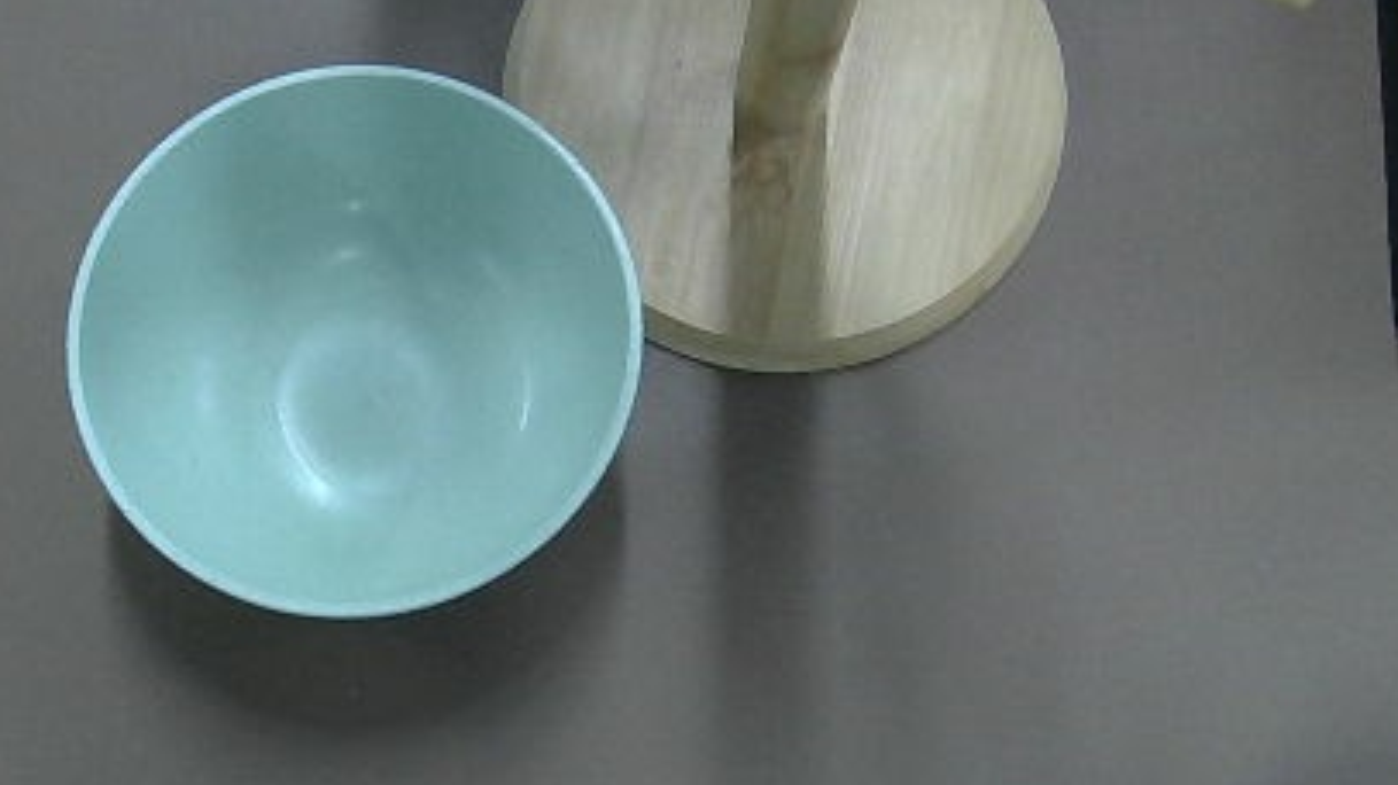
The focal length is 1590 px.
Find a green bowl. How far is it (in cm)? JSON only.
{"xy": [352, 339], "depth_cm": 41.8}
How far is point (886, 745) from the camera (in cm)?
40.1
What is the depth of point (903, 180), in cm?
41.8
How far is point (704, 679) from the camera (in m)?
0.407
